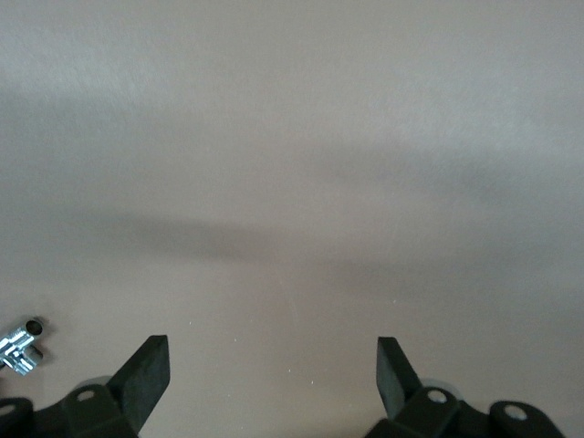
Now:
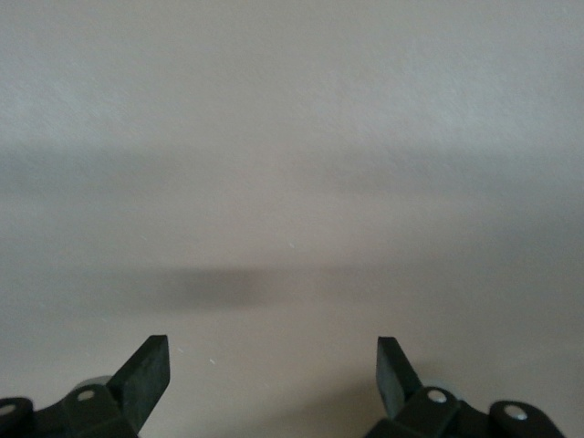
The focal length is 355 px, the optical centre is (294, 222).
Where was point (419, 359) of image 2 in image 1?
[474, 401]
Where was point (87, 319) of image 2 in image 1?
[222, 338]
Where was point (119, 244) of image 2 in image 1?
[261, 285]
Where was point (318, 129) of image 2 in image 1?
[435, 217]
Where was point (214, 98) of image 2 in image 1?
[360, 184]
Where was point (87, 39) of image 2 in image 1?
[272, 130]
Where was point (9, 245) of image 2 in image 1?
[177, 275]
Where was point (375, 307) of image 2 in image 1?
[448, 356]
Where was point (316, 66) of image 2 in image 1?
[443, 169]
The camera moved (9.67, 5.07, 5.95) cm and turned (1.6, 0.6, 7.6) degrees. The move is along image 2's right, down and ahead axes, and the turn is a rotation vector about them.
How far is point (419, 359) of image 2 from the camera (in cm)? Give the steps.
Match in image 1: (474, 401)
Lens distortion: small
Corrected for the turn = (474, 401) rotated by (-1.6, -0.6, -7.6) degrees = (495, 387)
Disparity in x = 495 − 419 = 76 px
Pixels from centre = 495 − 294 = 201 px
Depth = (focal length × move right − pixels from centre × move ahead) ÷ disparity = (355 × 9.67 − 201 × 5.95) ÷ 76 = (3432.85 − 1195.95) ÷ 76 = 2236.9 ÷ 76 = 29.4 cm
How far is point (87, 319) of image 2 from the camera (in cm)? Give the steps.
Match in image 1: (222, 338)
Lens distortion: small
Corrected for the turn = (222, 338) rotated by (-1.6, -0.6, -7.6) degrees = (234, 358)
Disparity in x = 234 − 87 = 147 px
Pixels from centre = 234 − 294 = -60 px
Depth = (focal length × move right − pixels from centre × move ahead) ÷ disparity = (355 × 9.67 − (-60) × 5.95) ÷ 147 = (3432.85 − (-357)) ÷ 147 = 3789.85 ÷ 147 = 25.8 cm
